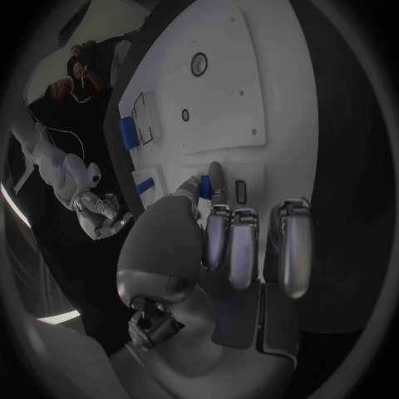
Estimate how far the small blue peg at column 205, row 187 lies from the spot at column 136, row 154 in the physical scene. Answer in cm. Roughly is fine. Number only.
22
how far the spot at column 266, row 181 from the spot at column 222, row 193
Answer in cm. Roughly is fine. Number only.
5
How far is the spot at column 234, row 104 away from the spot at column 267, row 93? Answer in cm. Roughly is fine. Number only.
3
Quick sanity check: the small blue peg at column 205, row 187 more than 20 cm out from the camera?
No
distance camera the spot at column 234, row 104
Answer in cm. Roughly is fine. Number only.
9
Who is nearer to the camera, the spot at column 136, row 213 or the spot at column 266, row 181?
spot at column 266, row 181
Please compute the straight-line distance between the spot at column 143, row 179 and the spot at column 136, row 213. Answer in cm. Roughly is fine. Number only.
32
Who is nearer to the camera, the spot at column 143, row 179 or the spot at column 267, row 93?
spot at column 267, row 93
